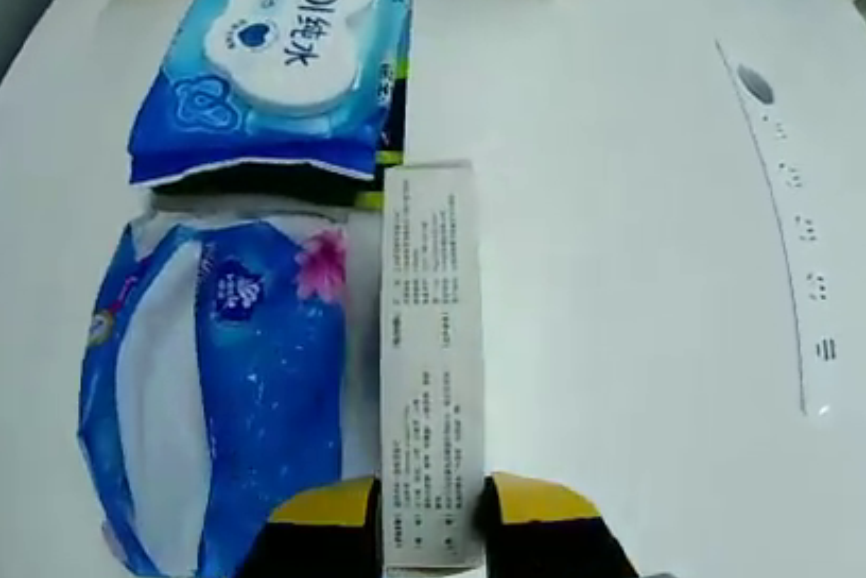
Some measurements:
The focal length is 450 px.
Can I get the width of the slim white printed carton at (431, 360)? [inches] To grasp the slim white printed carton at (431, 360), the gripper must open about 1.0 inches.
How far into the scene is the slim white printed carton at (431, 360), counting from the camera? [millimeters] The camera sees the slim white printed carton at (431, 360) at a depth of 113 millimeters.
